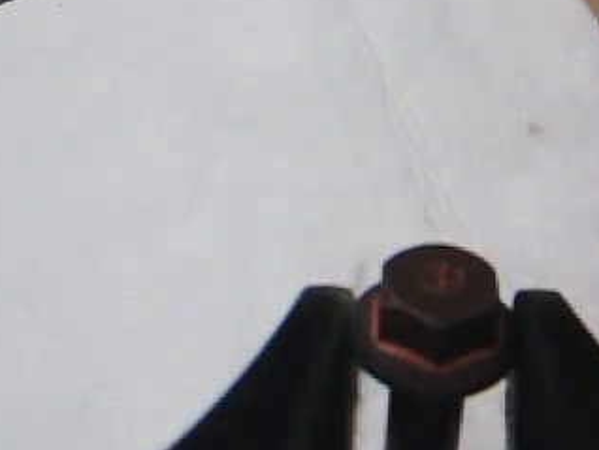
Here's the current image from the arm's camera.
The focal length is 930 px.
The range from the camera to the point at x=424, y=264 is 0.110m.
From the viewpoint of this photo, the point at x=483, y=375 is 0.105m away.
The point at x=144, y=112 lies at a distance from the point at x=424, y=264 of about 0.371m.
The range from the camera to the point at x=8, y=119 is 0.481m.
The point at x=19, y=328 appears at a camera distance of 0.434m.
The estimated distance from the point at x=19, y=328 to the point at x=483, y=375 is 0.358m.
